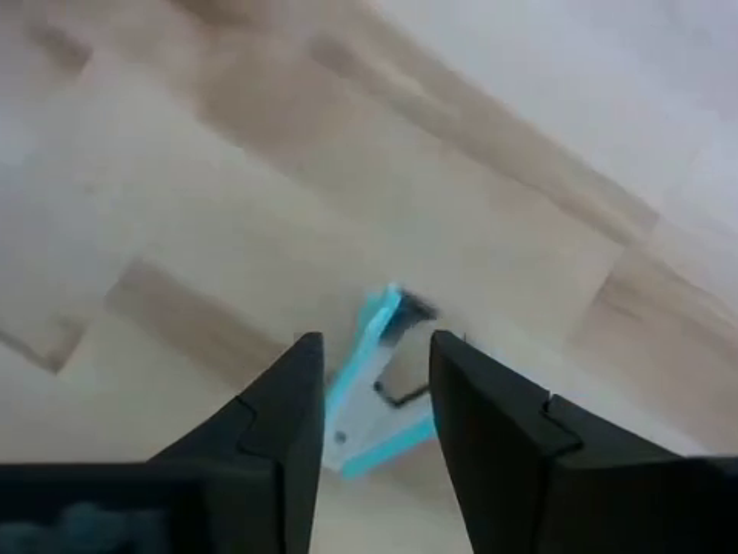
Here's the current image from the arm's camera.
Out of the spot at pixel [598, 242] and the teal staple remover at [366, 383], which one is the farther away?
the spot at pixel [598, 242]

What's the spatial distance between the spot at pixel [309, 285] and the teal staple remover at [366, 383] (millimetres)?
approximately 35 millimetres

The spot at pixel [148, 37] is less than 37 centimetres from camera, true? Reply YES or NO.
YES

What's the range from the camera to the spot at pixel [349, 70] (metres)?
approximately 0.16 metres

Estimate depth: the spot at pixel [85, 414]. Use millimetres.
approximately 146 millimetres

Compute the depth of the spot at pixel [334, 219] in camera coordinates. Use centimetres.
approximately 16 centimetres

